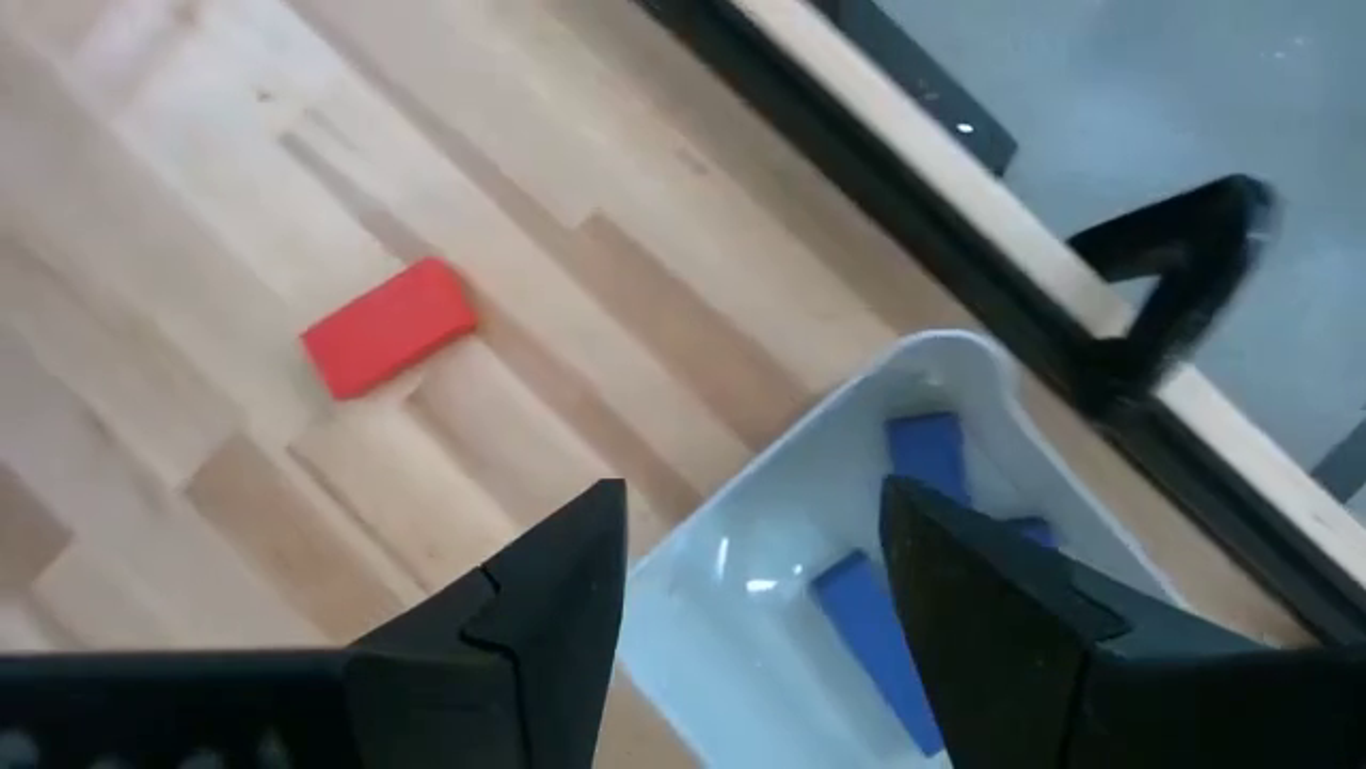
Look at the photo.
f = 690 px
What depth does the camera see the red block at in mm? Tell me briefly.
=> Roughly 268 millimetres from the viewpoint.
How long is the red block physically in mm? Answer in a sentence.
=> It's 64 millimetres long.
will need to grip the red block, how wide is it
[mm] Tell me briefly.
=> Roughly 32 millimetres.
